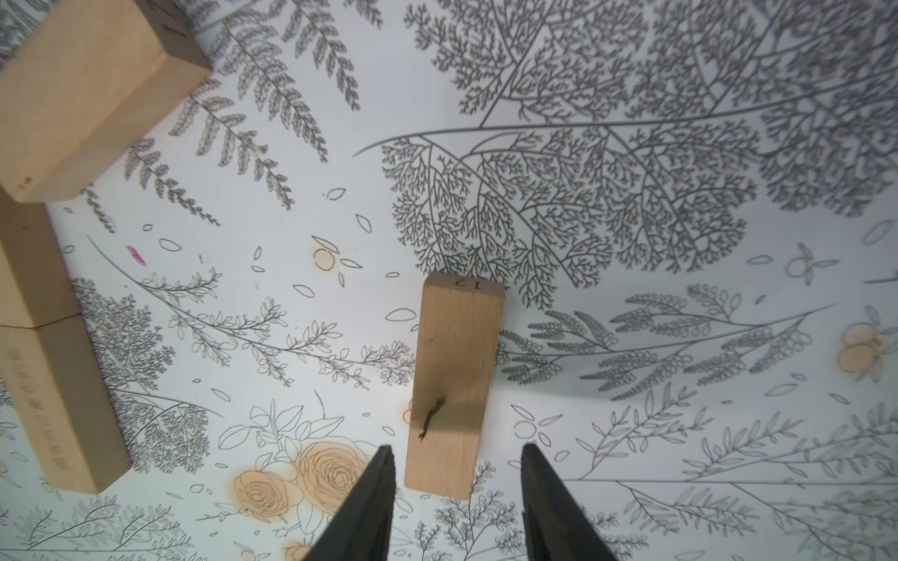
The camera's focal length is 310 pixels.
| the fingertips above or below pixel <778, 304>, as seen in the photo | Below. |
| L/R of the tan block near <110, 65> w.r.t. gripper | Left. |
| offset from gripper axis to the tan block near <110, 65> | 0.095 m to the left and 0.099 m up. |
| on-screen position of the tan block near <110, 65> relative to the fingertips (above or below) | Above. |
